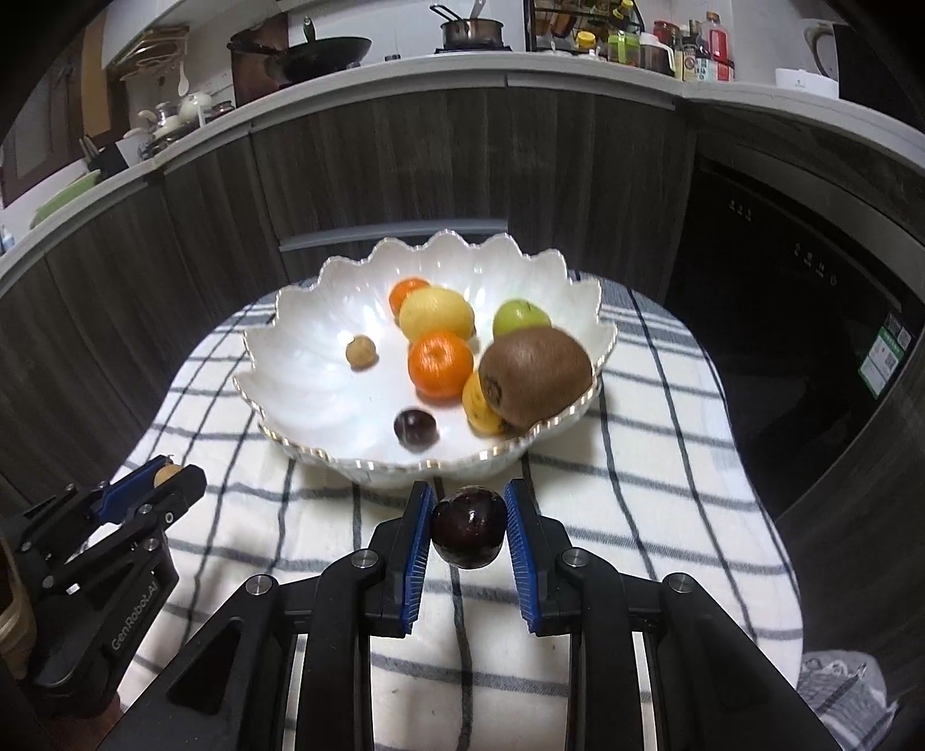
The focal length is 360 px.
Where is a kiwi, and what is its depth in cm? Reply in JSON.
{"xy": [536, 376], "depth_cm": 17.7}
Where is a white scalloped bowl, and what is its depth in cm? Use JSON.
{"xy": [301, 371], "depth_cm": 28.3}
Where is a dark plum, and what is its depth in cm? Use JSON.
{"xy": [467, 526], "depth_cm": 10.2}
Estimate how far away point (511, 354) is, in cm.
18.3
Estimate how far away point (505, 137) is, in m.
0.583
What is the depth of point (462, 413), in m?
0.260
